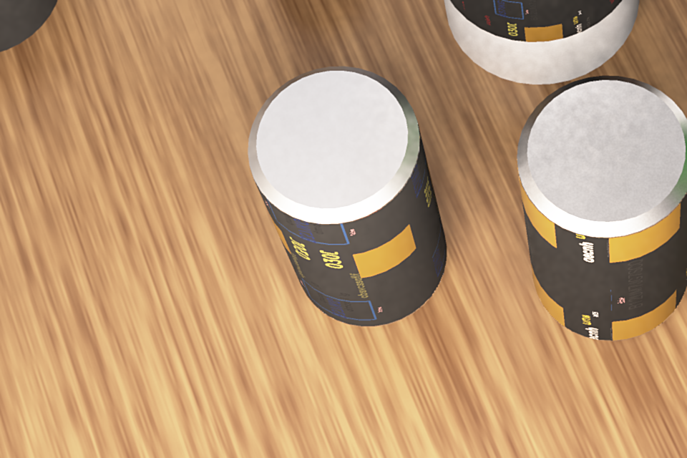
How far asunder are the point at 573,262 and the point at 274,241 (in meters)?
0.165

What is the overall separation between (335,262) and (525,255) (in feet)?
0.361

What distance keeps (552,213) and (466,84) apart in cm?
17.2

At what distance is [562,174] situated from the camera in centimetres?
71.1

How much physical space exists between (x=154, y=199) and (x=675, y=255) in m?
0.246

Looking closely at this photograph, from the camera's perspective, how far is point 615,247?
71.3 cm

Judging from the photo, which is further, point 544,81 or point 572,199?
point 544,81

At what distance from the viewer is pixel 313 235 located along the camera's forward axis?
0.736 metres

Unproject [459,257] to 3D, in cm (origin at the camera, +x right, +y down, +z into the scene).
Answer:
(5.0, 1.3, 83.6)

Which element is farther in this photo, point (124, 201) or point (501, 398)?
point (124, 201)

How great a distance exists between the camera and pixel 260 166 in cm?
73.0

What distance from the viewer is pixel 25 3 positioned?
2.919 ft

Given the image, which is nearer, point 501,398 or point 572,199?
point 572,199

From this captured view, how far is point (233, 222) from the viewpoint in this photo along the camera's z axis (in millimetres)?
858

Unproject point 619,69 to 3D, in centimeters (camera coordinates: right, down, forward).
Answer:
(12.3, -7.1, 86.0)

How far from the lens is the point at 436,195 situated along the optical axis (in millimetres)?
849

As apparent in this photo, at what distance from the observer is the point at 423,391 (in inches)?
32.08
